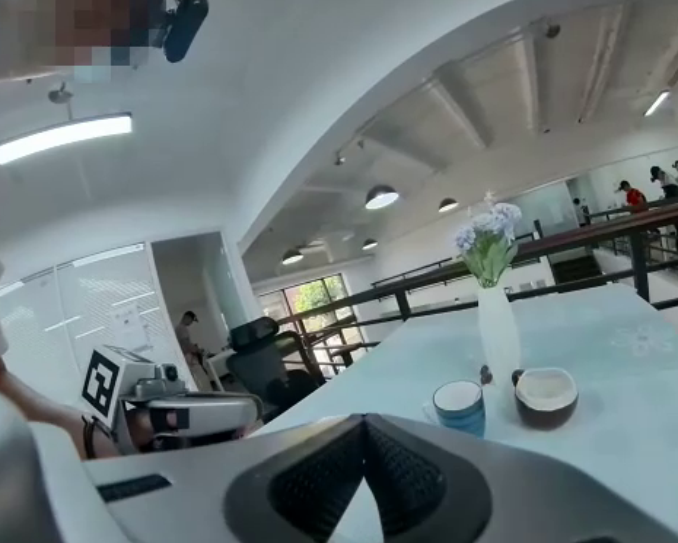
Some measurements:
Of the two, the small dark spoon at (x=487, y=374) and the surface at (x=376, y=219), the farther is the surface at (x=376, y=219).
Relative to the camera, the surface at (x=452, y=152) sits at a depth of 16.1 feet.
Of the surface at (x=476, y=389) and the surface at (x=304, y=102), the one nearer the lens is the surface at (x=476, y=389).
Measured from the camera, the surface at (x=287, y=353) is 4.8 feet away.
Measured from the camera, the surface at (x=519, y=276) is 15.9 feet away.
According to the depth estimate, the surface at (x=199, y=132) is 7.8 feet from the camera.
